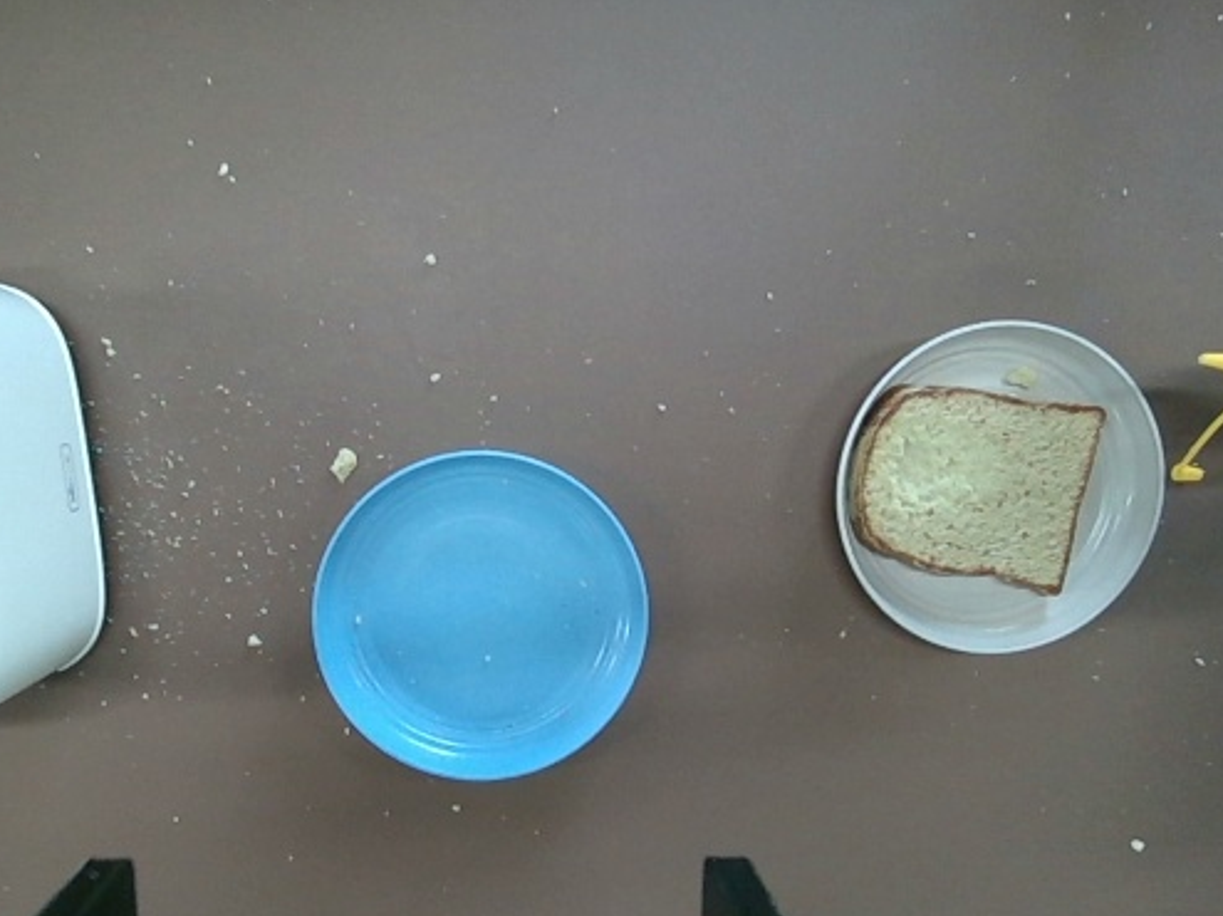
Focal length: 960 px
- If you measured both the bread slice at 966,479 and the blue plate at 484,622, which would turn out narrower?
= bread slice
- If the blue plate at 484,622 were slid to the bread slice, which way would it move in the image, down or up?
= up
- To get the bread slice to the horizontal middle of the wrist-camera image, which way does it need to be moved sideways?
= left
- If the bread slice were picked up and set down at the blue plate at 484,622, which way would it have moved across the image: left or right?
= left
